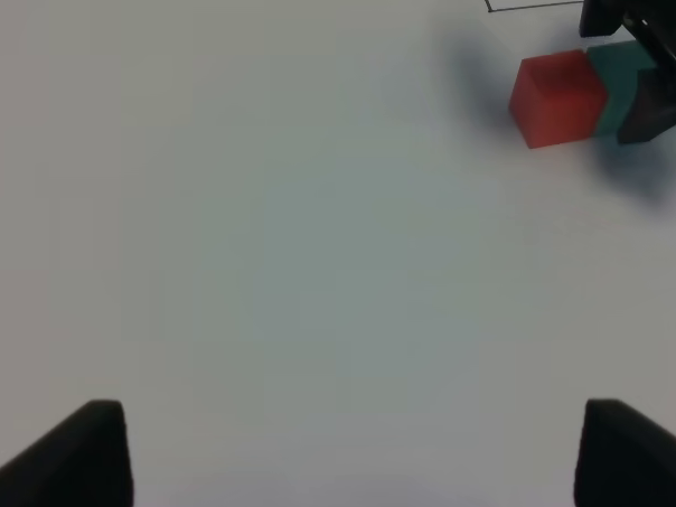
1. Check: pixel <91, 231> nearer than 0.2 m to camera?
No
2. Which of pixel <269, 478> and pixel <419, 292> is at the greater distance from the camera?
Pixel <419, 292>
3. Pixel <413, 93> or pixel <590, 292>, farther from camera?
Pixel <413, 93>
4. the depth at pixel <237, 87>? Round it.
0.45 m
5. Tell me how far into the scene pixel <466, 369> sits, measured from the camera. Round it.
0.34 m
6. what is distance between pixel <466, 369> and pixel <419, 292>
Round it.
0.05 m
